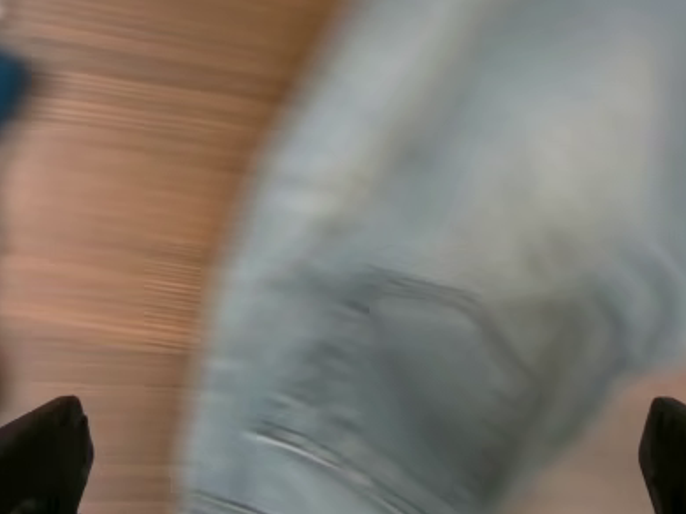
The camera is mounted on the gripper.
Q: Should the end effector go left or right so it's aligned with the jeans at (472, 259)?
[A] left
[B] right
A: [B] right
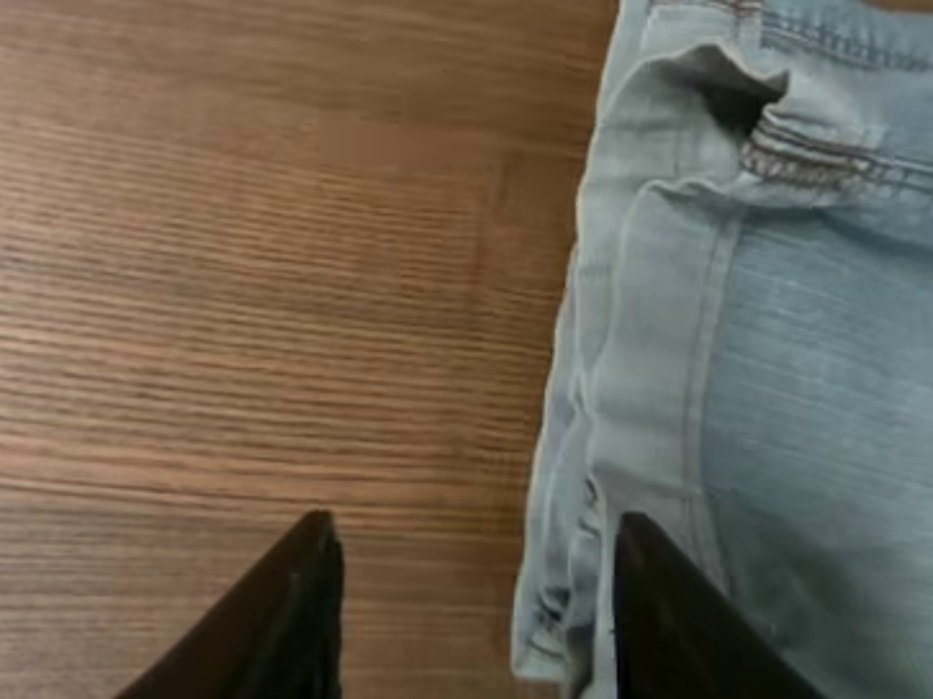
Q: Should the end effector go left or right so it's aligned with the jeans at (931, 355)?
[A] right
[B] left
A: [A] right
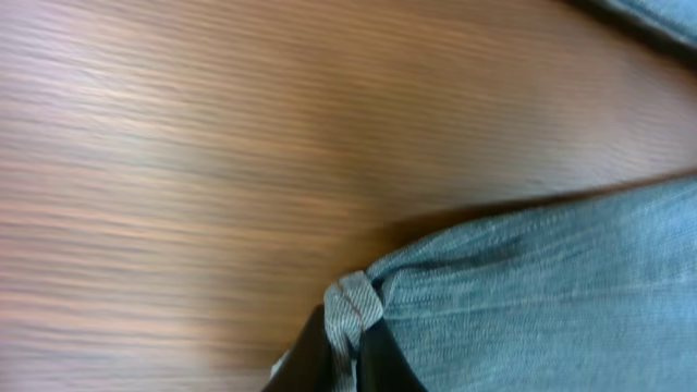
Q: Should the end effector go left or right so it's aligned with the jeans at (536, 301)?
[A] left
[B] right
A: [B] right
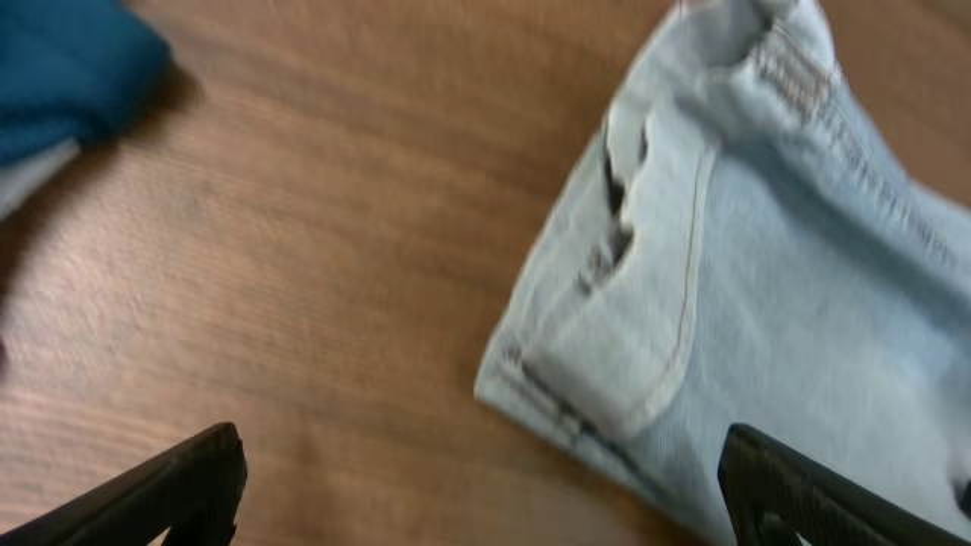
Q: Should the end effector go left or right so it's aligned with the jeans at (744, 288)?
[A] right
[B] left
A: [A] right
